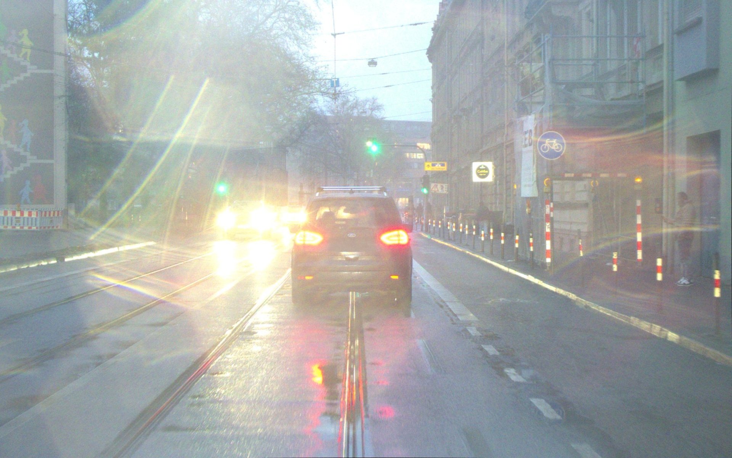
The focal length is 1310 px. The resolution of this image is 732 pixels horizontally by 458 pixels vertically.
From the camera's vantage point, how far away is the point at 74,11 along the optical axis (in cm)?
6180

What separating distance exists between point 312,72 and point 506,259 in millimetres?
18732

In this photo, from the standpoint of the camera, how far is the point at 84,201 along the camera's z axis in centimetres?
6998

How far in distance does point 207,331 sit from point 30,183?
48.2m

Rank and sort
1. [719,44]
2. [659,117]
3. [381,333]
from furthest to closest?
[659,117], [719,44], [381,333]

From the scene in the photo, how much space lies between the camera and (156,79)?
55.2m

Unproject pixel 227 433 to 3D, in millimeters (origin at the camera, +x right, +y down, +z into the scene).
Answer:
(-930, 1410, 8897)

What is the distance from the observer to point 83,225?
70.2 m

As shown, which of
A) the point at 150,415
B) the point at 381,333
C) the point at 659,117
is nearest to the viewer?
the point at 150,415

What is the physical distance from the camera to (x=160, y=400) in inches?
401

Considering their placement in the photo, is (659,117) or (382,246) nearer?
(382,246)

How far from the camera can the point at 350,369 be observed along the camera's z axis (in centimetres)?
1882

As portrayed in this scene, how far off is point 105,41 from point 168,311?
4078 centimetres

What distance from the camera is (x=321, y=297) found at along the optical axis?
18869mm

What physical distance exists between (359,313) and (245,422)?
9794 mm

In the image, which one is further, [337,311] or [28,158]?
[28,158]

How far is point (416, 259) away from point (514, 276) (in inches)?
362

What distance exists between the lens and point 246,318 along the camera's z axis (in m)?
17.5

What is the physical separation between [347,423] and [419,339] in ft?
5.26

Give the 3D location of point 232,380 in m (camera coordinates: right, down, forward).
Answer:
(-1.15, 1.36, 11.45)

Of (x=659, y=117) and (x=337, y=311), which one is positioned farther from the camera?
(x=659, y=117)

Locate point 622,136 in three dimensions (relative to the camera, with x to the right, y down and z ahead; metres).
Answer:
(6.49, -2.18, 32.80)

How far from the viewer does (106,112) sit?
5855 centimetres
